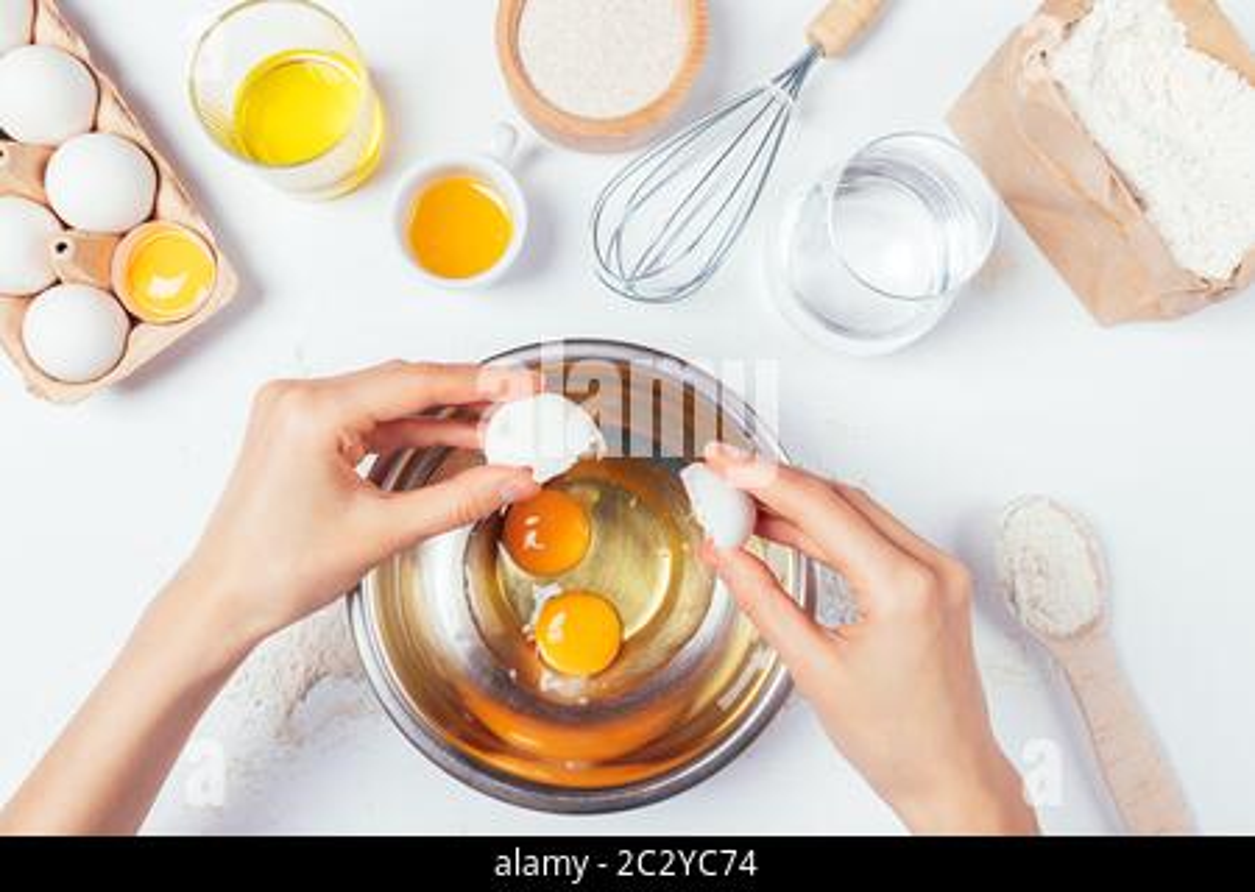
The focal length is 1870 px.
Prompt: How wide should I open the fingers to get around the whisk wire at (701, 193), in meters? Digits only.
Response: 0.054

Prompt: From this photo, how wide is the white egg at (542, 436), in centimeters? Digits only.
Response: 4.4

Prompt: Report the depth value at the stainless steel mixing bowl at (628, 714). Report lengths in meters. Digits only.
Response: 0.788

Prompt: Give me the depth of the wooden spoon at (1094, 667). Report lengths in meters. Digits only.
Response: 0.797

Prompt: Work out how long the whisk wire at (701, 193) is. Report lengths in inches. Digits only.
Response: 5.4

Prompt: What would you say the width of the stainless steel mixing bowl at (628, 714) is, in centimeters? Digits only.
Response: 19.5

